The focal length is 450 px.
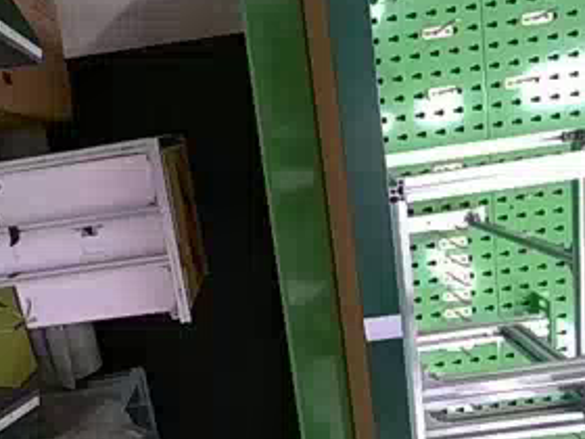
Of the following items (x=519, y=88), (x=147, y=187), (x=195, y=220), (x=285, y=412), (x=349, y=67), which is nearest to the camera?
(x=349, y=67)

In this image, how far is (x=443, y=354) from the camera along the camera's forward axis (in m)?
1.317

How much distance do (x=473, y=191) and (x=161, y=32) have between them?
112.1 centimetres

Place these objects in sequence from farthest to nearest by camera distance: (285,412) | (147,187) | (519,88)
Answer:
(285,412)
(519,88)
(147,187)

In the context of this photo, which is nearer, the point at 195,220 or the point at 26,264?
the point at 26,264

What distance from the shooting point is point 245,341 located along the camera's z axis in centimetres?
132.6

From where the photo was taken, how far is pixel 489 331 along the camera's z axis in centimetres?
56.6

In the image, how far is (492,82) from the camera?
1214 millimetres

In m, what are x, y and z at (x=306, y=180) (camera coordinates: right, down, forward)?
(0.013, -0.040, 0.471)

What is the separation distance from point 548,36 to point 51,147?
4.417 ft

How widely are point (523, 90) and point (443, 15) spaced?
285 millimetres

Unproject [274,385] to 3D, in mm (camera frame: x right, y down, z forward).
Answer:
(-56, 505, 1361)

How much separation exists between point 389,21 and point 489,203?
21.56 inches

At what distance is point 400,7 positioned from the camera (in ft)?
3.833

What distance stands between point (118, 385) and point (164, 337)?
19.1cm

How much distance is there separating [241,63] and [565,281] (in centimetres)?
107.4

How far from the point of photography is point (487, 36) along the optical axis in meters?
1.195

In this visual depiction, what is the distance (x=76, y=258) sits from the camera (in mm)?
846

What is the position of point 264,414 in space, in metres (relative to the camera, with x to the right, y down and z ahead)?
(-0.089, 0.603, 1.378)

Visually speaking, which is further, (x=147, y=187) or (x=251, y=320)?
(x=251, y=320)

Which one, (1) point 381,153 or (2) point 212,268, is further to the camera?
(2) point 212,268

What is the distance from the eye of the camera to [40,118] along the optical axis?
96.8 cm

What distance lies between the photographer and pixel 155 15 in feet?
4.059
